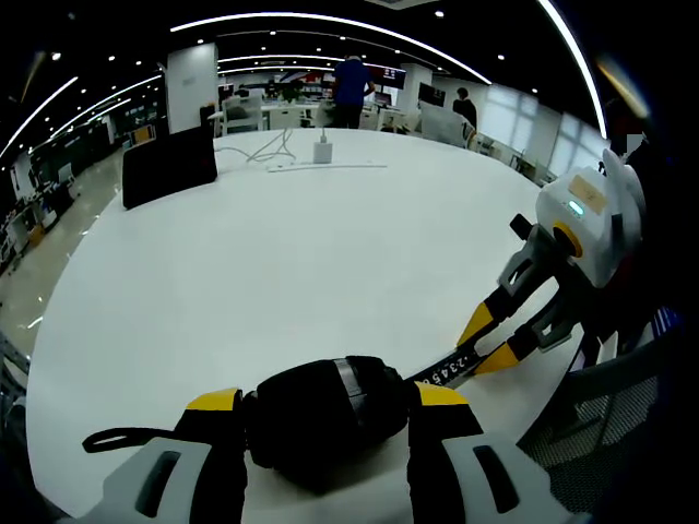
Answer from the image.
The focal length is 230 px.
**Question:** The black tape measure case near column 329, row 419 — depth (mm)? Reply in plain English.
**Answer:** The black tape measure case near column 329, row 419 has a depth from the camera of 71 millimeters.

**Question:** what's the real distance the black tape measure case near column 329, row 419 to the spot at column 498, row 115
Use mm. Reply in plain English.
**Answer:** The 3D distance between the black tape measure case near column 329, row 419 and the spot at column 498, row 115 comes to 6119 millimeters.

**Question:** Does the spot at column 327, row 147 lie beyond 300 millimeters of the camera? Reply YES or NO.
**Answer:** YES

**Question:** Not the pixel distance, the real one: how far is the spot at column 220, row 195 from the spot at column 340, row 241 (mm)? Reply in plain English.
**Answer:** As the crow flies, the spot at column 220, row 195 to the spot at column 340, row 241 is 249 millimeters.

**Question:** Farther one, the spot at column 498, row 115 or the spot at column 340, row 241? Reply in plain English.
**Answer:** In terms of distance to the camera, between the spot at column 498, row 115 and the spot at column 340, row 241 the larger belongs to the spot at column 498, row 115.

